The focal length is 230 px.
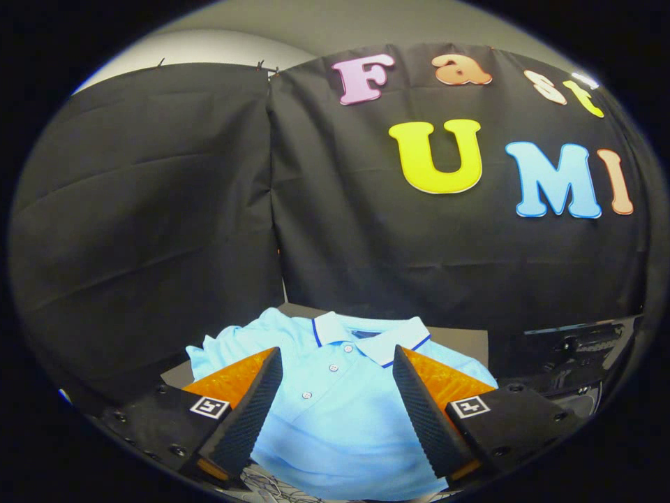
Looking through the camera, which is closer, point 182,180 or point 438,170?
point 182,180

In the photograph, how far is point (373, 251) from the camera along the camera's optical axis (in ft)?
2.683

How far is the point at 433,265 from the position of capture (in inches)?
29.78

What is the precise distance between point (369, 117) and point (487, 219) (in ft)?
1.957

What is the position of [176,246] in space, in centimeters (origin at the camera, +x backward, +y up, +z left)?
(-59.1, 2.2, 49.4)

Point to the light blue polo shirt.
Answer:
[337, 419]

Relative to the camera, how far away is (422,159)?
27.38 inches

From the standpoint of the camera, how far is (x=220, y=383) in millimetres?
86

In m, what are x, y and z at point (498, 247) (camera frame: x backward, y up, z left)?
(-0.632, 0.022, -0.553)

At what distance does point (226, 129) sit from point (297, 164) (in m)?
0.328

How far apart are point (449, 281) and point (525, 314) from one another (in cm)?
36.1

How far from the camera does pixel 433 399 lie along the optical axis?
0.073 m

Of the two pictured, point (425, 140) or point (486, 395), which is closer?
point (486, 395)

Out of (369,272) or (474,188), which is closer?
(474,188)

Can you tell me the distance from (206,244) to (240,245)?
125mm

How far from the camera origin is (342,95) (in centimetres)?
71.2

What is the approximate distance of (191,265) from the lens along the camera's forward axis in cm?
62.8

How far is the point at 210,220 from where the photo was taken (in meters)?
0.672
